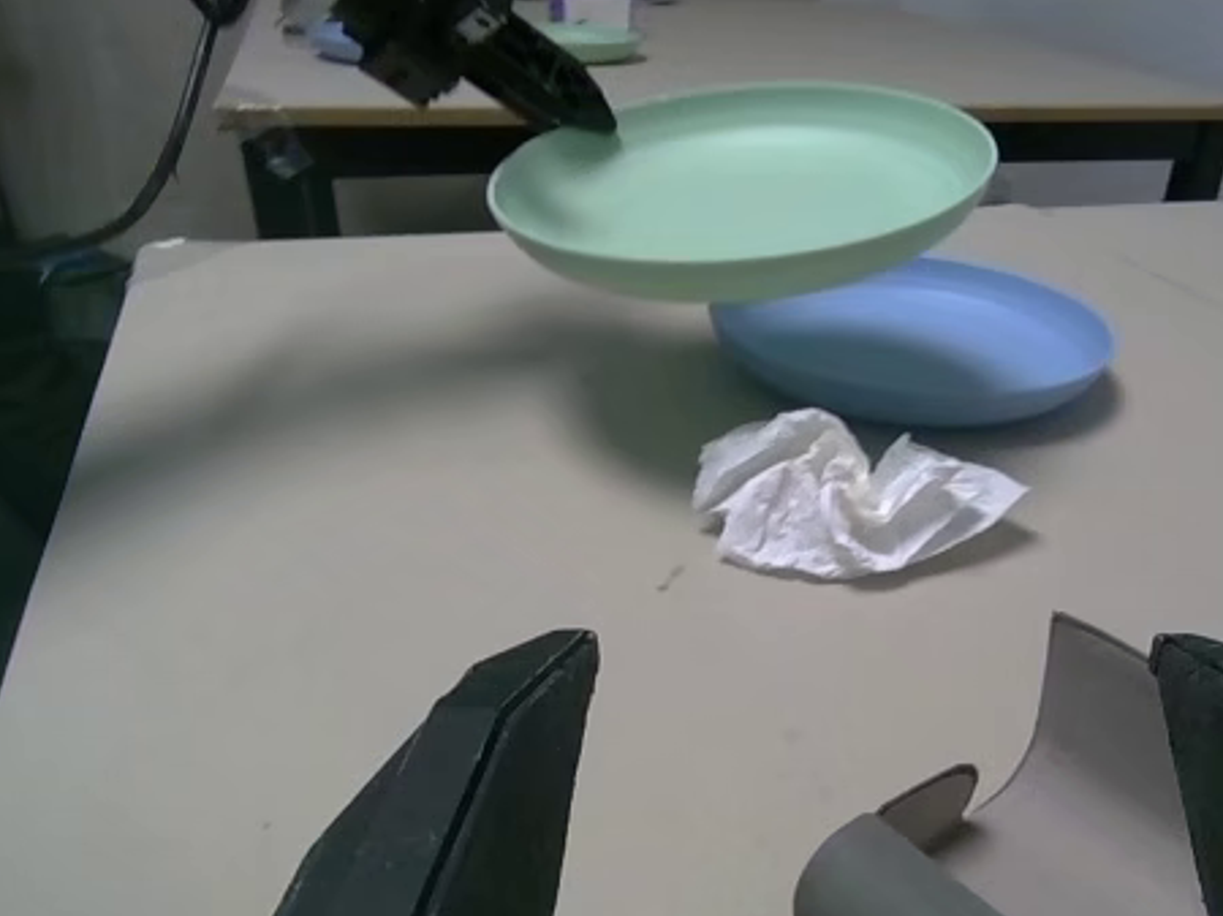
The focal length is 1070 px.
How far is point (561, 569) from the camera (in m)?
0.339
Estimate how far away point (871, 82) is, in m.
1.264
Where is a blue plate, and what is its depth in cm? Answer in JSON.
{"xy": [936, 343], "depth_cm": 51.9}
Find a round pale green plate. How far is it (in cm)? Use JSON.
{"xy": [781, 188], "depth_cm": 43.7}
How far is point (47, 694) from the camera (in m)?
0.268
